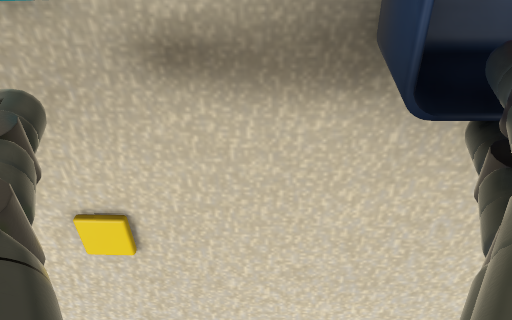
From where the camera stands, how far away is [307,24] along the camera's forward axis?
16.0 cm

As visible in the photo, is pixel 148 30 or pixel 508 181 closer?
pixel 508 181

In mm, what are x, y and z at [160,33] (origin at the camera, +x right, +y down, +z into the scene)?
(-39, -51, 166)

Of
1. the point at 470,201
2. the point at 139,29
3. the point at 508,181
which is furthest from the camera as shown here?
the point at 470,201

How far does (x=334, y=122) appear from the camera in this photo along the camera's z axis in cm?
18.6

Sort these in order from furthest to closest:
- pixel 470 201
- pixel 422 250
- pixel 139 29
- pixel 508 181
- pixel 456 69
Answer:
pixel 422 250 → pixel 470 201 → pixel 139 29 → pixel 456 69 → pixel 508 181

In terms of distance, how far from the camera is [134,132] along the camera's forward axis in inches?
7.73

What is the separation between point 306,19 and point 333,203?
0.323 ft

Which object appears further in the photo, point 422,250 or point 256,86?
point 422,250

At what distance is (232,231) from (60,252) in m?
0.111

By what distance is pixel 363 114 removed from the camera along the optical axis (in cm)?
18.3

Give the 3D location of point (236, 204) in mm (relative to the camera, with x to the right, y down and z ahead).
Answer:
(-10, 24, 221)

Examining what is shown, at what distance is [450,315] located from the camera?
10.61 inches

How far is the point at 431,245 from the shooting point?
0.231 m

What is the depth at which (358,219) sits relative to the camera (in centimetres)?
22.2

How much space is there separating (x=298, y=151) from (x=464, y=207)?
93mm

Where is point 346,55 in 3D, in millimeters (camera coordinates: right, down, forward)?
(37, -42, 167)

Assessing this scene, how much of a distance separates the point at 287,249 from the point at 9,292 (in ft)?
0.618

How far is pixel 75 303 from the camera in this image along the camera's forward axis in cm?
28.8

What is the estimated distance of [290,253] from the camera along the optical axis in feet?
0.795

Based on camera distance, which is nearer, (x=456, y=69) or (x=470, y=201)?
(x=456, y=69)

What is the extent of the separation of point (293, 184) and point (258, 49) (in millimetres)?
74

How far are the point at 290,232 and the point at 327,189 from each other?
0.037m
